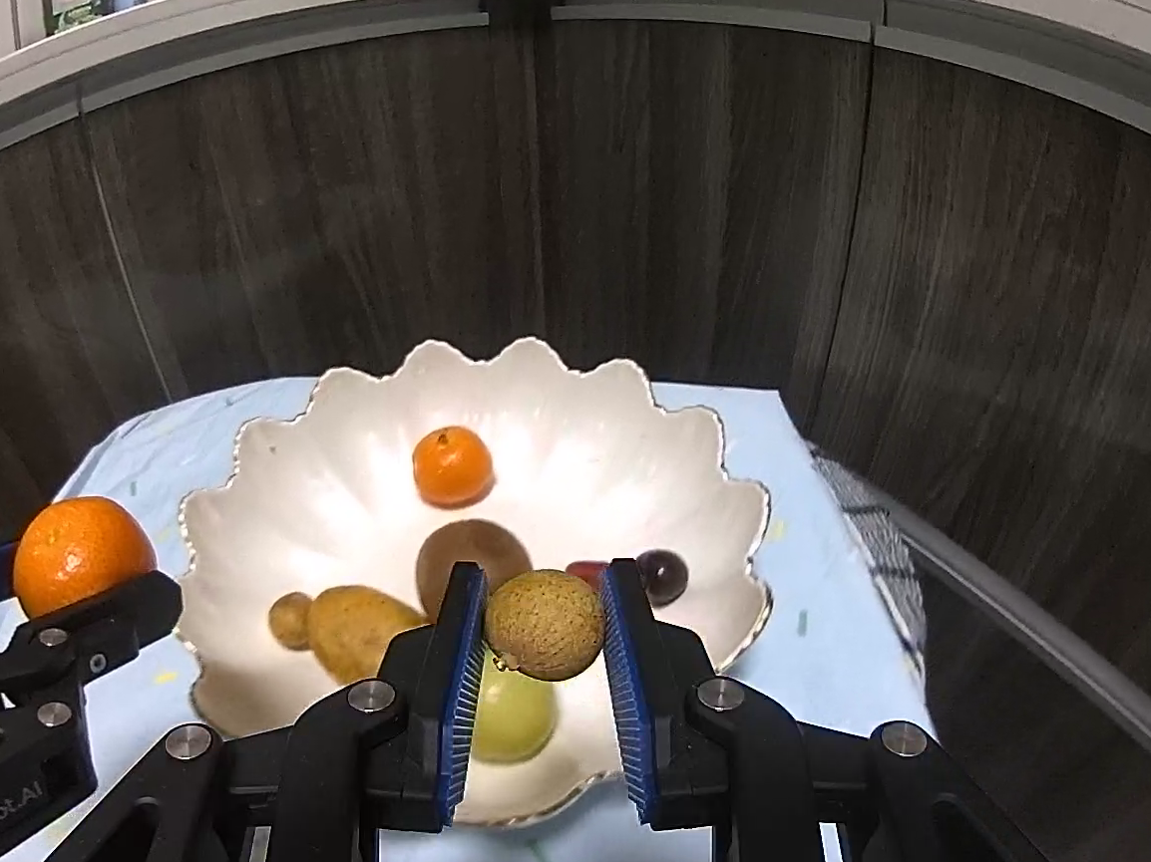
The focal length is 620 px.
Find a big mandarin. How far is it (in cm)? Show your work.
Location: (452, 466)
Edge pixels: (442, 428), (461, 504)
Span in the image = sqrt((461 - 442)^2 + (504 - 428)^2) = 78 px
Physical span ≈ 4.5 cm
Depth = focal length * physical span / span in the image = 620 * 4.5 / 78 = 35.8 cm
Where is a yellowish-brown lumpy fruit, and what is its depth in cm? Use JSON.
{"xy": [352, 624], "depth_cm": 24.8}
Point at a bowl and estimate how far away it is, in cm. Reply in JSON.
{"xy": [595, 470], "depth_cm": 35.4}
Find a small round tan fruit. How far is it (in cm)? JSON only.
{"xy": [541, 619], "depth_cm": 10.2}
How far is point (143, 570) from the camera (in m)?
0.133
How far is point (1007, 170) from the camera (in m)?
0.243
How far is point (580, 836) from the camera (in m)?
0.205
